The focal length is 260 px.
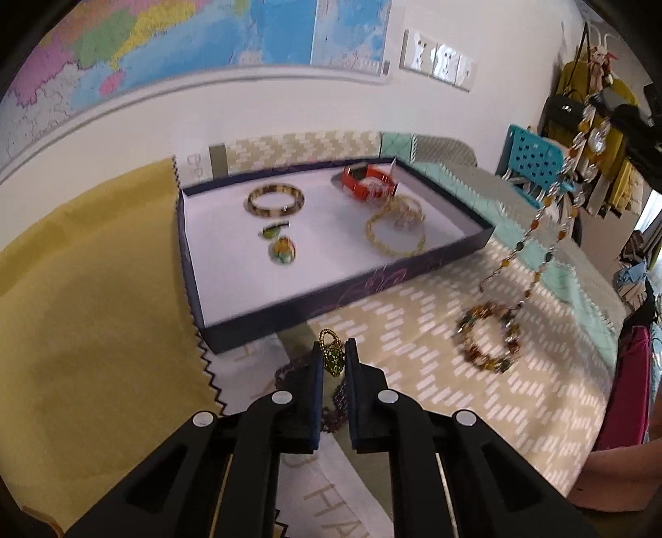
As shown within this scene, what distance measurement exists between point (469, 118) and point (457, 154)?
0.128 m

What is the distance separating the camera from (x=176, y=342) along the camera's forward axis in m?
0.144

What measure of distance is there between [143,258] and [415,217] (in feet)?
0.924

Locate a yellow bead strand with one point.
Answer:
(394, 232)

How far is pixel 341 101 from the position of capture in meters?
0.332

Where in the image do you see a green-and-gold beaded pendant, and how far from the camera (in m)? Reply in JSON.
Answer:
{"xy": [332, 354], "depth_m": 0.139}

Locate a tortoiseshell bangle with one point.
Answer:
(275,200)

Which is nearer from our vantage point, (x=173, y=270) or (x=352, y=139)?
(x=173, y=270)

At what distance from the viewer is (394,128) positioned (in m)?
0.418

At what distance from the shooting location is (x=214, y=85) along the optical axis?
22.5 centimetres

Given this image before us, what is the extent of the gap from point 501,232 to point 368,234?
8.24 inches

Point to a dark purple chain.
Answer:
[339, 416]

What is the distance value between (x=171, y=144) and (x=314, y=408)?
35.4 cm

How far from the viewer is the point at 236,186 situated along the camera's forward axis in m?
0.253

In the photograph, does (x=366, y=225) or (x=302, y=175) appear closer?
(x=366, y=225)

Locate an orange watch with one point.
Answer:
(365,181)

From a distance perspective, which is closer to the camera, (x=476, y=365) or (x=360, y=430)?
(x=360, y=430)

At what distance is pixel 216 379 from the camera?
0.438 ft

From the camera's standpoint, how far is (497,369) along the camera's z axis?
15.5 cm

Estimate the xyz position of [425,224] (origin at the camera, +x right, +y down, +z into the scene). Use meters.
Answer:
(0.107, -0.070, 0.268)

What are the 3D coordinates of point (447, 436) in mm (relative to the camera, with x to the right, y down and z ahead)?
(35, 46, 62)

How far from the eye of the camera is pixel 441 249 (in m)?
0.197
